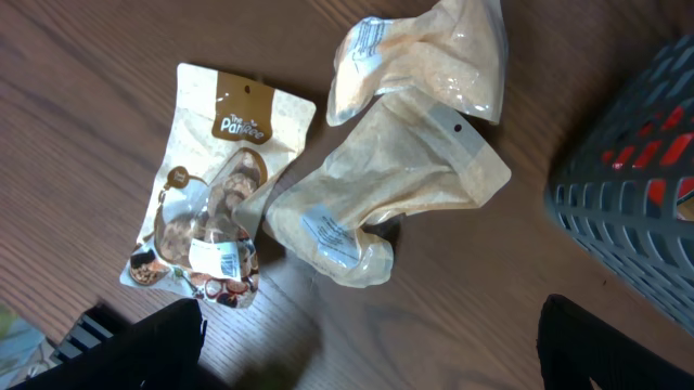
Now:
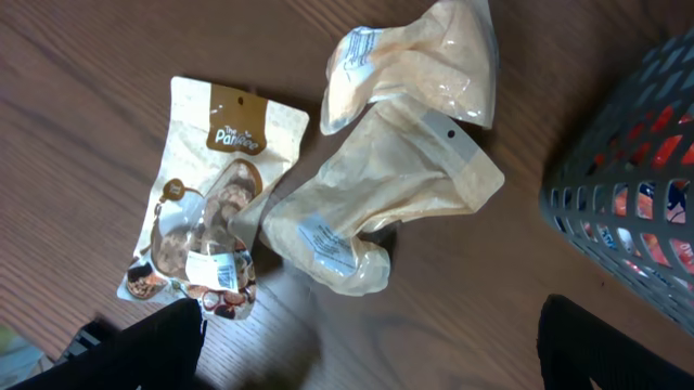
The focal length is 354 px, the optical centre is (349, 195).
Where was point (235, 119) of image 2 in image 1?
[241, 108]
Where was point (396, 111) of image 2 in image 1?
[403, 103]
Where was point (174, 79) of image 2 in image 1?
[180, 66]
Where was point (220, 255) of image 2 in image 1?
[224, 243]
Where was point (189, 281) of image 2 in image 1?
[192, 268]
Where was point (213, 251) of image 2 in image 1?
[216, 240]
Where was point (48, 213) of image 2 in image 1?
[52, 198]
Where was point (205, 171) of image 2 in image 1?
[210, 159]
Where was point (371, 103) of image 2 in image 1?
[378, 95]
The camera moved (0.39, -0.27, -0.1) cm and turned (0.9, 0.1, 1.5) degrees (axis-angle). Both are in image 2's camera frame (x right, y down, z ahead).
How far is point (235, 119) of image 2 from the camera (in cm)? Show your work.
Match in image 1: (241, 108)
Lens distortion: small
Corrected for the turn = (241, 108) rotated by (-0.9, -0.1, -1.5) degrees = (239, 117)
Shift in x = 239 − 235 = 4 px, too small to triangulate
Estimated depth ≈ 35.4 cm
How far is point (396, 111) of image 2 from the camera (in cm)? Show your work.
Match in image 1: (403, 103)
Lens distortion: small
Corrected for the turn = (403, 103) rotated by (-0.9, -0.1, -1.5) degrees = (400, 108)
Shift in x = 400 − 396 = 4 px, too small to triangulate
Estimated depth ≈ 36.1 cm
